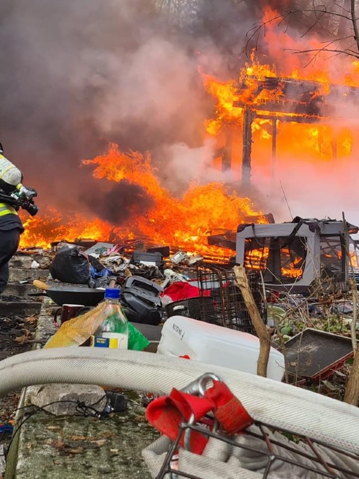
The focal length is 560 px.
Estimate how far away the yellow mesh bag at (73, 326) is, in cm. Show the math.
Endpoints: (43, 347), (104, 314)
True span ≈ 32.4 cm
Span in pixels = √((104 − 43)² + (347 − 314)²) = 69 px
Distance = focal length × true span ÷ span in pixels = 560 × 32.4 ÷ 69 = 263.0 cm
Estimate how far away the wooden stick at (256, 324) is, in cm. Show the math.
Endpoints: (239, 265), (266, 377)
True span ≈ 30.3 cm
Span in pixels = √((266 − 239)² + (377 − 265)²) = 115 px
Distance = focal length × true span ÷ span in pixels = 560 × 30.3 ÷ 115 = 147.5 cm
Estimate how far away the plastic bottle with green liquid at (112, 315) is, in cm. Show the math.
Endpoints: (114, 287), (109, 348)
True span ≈ 27.6 cm
Span in pixels = √((114 − 109)² + (348 − 287)²) = 61 px
Distance = focal length × true span ÷ span in pixels = 560 × 27.6 ÷ 61 = 253.4 cm
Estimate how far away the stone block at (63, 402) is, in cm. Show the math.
Endpoints: (29, 401), (106, 398)
True span ≈ 30.2 cm
Span in pixels = √((106 − 29)² + (401 − 398)²) = 77 px
Distance = focal length × true span ÷ span in pixels = 560 × 30.2 ÷ 77 = 219.6 cm
